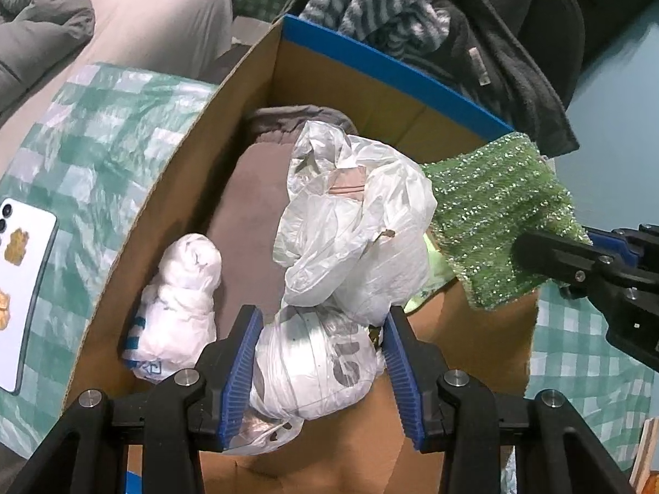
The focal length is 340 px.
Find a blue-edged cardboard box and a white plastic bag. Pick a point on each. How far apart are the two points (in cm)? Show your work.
Blue-edged cardboard box: at (350, 489), depth ≈ 20.8 cm
White plastic bag: at (350, 246), depth ≈ 10.4 cm
Gap across the image ≈ 20.4 cm
Depth gap = 20.8 - 10.4 = 10.4 cm
Straight-line distance = √(gap across the image² + depth gap²) = √(20.4² + 10.4²) = 22.9 cm
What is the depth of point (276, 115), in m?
0.233
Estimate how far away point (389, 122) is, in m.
0.273
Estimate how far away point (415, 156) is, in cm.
29.9
